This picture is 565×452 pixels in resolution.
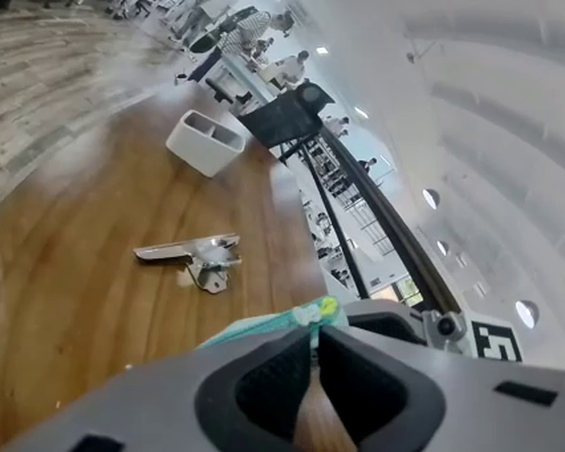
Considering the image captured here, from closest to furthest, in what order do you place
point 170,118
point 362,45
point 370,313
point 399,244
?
1. point 370,313
2. point 170,118
3. point 399,244
4. point 362,45

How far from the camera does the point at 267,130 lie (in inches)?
47.19

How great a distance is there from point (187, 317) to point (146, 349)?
6.0cm

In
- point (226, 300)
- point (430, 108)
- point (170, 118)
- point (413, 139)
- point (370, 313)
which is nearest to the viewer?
point (370, 313)

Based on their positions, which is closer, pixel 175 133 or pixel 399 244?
pixel 175 133

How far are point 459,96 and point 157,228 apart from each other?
459.9 centimetres

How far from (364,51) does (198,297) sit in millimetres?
4388

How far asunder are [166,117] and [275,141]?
0.838m

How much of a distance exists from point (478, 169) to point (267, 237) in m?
4.971

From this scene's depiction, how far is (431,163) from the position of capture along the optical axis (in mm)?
4129

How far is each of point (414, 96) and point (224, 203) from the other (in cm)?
465.0

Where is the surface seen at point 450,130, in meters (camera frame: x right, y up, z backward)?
(3.534, 2.113, -3.165)

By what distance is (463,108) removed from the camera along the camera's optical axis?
2483mm

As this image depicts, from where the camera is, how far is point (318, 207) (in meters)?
5.085

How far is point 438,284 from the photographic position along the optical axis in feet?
1.426

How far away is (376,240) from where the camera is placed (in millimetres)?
5368

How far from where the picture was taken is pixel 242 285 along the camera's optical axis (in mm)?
307

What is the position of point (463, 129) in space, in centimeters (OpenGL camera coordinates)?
(351.8, 198.3, -278.2)

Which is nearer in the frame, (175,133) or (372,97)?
(175,133)

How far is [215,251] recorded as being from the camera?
27.6 cm

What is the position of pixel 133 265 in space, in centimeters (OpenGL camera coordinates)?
(-16.6, -4.3, -19.7)

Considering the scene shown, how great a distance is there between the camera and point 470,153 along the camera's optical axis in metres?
2.953

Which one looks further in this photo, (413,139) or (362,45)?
(413,139)
